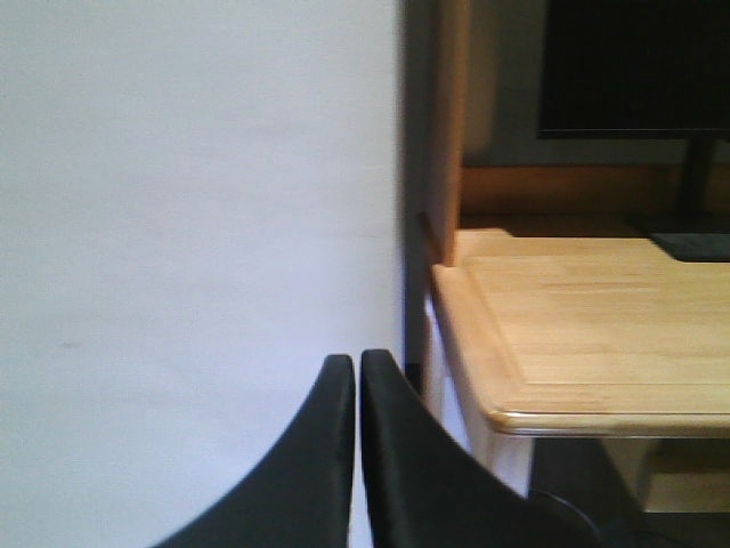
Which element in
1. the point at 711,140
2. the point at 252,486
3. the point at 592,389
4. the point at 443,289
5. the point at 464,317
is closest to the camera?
the point at 252,486

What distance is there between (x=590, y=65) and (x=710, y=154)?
11.12 inches

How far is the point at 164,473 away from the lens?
905 millimetres

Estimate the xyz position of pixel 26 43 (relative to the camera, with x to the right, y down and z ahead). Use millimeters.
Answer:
(-383, -242, 669)

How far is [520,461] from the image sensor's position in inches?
19.77

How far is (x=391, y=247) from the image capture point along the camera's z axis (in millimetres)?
755

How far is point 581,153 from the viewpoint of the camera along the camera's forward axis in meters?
0.948

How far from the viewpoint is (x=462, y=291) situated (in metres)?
0.689

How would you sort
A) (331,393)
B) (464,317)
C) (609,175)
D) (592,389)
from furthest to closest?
(609,175)
(464,317)
(592,389)
(331,393)

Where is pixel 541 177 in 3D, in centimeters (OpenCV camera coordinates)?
(31.3, -11.8, 93.6)

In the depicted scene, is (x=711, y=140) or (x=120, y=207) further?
(x=711, y=140)

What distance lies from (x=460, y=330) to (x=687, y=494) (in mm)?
245

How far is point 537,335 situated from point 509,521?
55.1 centimetres

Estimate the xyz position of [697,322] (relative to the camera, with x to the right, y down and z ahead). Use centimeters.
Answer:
(36.6, 7.8, 60.1)

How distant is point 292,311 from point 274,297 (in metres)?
0.033

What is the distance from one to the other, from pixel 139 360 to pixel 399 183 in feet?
1.509

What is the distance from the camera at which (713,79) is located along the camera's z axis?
71.6 cm

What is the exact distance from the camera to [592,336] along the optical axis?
0.580 metres

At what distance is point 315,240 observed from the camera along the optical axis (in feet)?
2.484

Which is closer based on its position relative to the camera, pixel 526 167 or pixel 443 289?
pixel 443 289

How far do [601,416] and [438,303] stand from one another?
0.890 ft

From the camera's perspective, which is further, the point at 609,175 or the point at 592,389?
the point at 609,175

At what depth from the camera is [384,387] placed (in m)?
0.100
